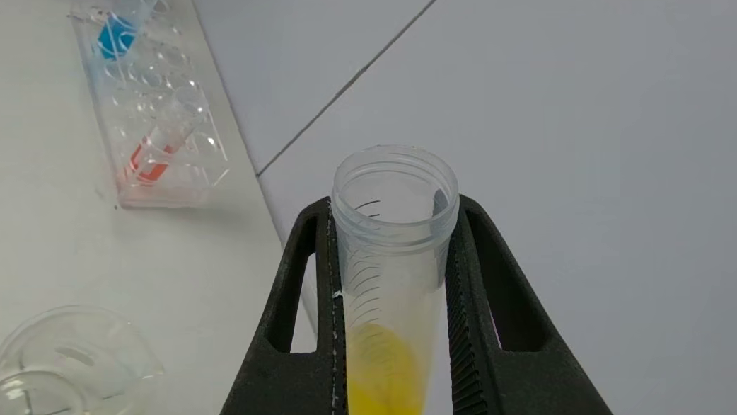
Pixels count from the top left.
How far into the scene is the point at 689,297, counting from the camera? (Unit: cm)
Roughly 30.4 cm.

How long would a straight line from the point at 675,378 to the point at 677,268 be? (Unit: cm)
About 7.4 cm, straight-line.

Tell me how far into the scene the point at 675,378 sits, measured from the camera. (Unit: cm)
30.8 cm or so.

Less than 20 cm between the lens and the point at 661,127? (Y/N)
N

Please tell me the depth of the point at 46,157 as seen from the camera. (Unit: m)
0.387 m from the camera.

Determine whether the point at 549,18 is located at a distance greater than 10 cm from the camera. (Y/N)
Y

